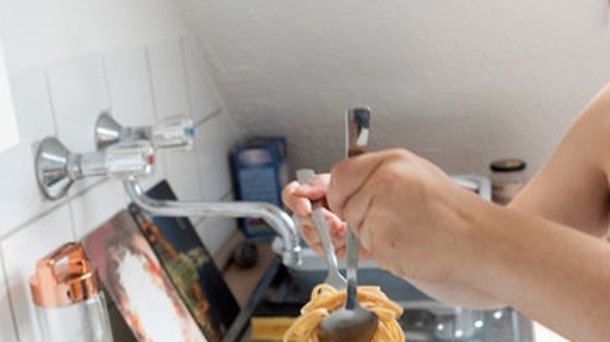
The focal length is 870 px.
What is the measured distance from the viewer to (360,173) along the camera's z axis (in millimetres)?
788

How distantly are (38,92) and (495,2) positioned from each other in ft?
2.83

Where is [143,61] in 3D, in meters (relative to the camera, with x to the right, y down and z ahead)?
(-0.27, -0.18, 1.48)

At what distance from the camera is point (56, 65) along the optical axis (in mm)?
1183

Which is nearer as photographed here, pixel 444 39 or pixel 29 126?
pixel 29 126

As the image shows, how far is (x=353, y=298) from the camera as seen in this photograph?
911 mm

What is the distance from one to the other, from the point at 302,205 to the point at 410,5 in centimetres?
77

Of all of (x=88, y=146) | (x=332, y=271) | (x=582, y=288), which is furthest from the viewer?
(x=88, y=146)

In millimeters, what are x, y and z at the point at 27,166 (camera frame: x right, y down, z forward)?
(-349, -5, 1102)

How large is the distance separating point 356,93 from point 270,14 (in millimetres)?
284

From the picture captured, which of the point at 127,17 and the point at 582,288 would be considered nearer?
the point at 582,288

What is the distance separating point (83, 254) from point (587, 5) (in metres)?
1.02

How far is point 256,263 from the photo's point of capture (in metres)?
1.76

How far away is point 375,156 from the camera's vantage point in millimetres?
787

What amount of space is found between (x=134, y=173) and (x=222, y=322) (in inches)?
14.7

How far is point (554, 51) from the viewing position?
1.69 metres

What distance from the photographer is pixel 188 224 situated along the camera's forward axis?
152 cm

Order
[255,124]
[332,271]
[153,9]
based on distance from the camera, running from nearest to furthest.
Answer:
[332,271]
[153,9]
[255,124]

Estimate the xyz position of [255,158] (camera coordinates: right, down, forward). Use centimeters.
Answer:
(-10, -3, 183)

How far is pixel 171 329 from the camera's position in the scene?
1.29 m

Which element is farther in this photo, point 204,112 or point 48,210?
point 204,112

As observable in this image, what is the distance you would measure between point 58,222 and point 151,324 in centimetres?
20

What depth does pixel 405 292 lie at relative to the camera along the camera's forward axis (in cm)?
149
